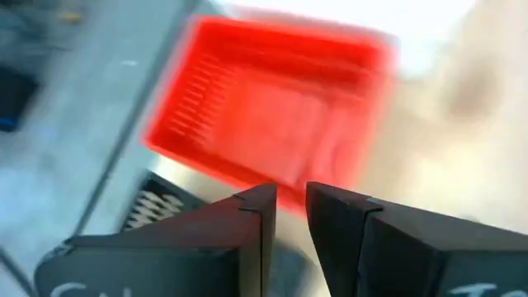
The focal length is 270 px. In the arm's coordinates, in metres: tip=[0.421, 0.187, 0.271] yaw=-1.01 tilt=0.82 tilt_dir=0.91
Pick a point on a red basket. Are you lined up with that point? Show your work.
Red basket: pixel (272, 108)
Spot straight below the gripper: (348, 245)
Offset right in the picture ≈ -0.094 m
Offset up in the picture ≈ 0.216 m
Picture right, in the arm's axes = (cos(yaw), sin(yaw)) = (cos(-1.01), sin(-1.01)) = (0.532, -0.847)
Picture up, in the arm's axes = (-sin(yaw), cos(yaw)) = (0.847, 0.532)
Move = offset right × picture right + offset up × picture up = -0.094 × (0.532, -0.847) + 0.216 × (0.847, 0.532) = (0.133, 0.195) m
New position = tip + move = (0.421, 0.187) + (0.133, 0.195) = (0.554, 0.382) m
Distance to move = √(0.133² + 0.195²) = 0.236 m
Lined up (within 0.02 m)? 0.236 ≥ 0.02, so no
